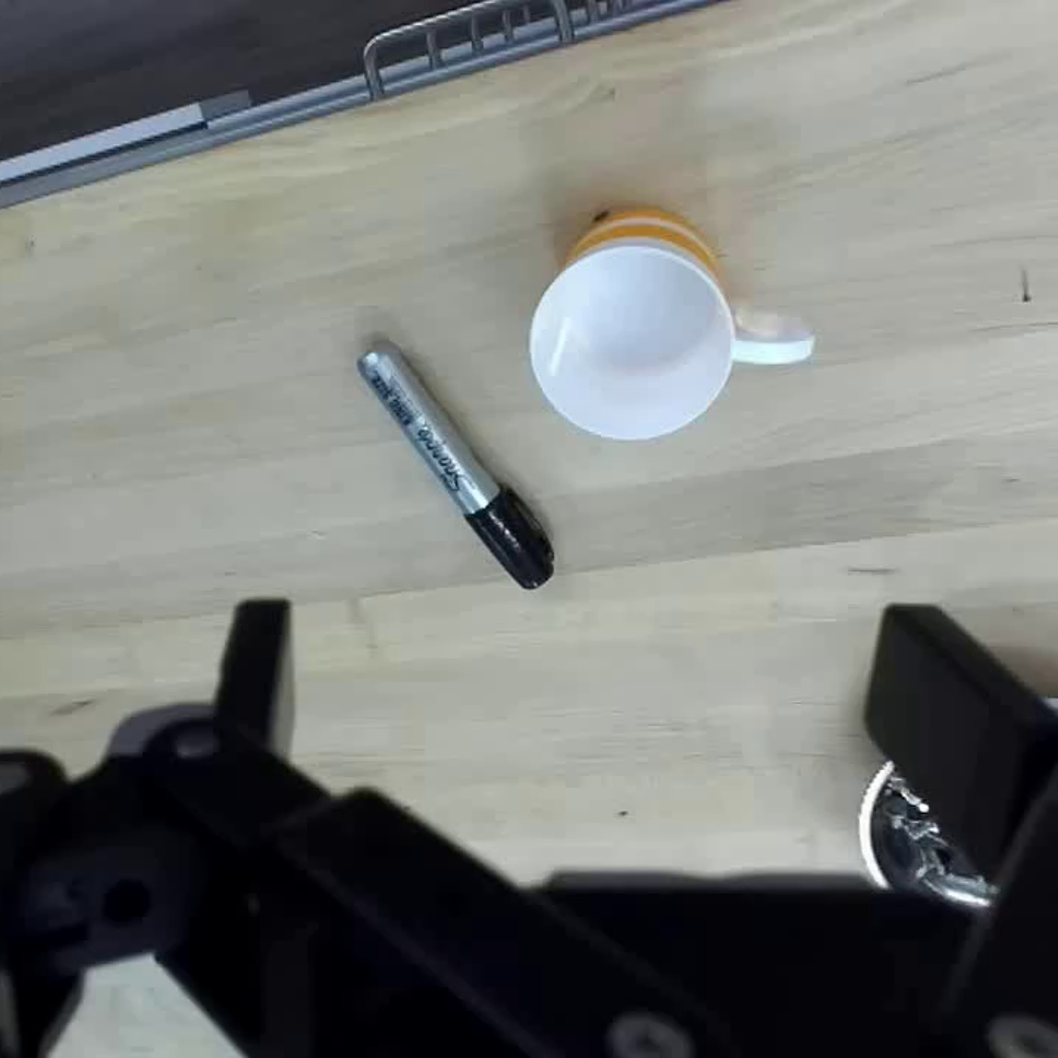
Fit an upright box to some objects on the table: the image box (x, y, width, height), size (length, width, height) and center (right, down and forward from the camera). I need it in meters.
1. white and orange mug: [530, 209, 284, 230], [0.086, 0.075, 0.083], [0.048, -0.084, 0.435] m
2. silver marker pen: [357, 339, 197, 250], [0.136, 0.023, 0.021], [-0.032, -0.032, 0.511] m

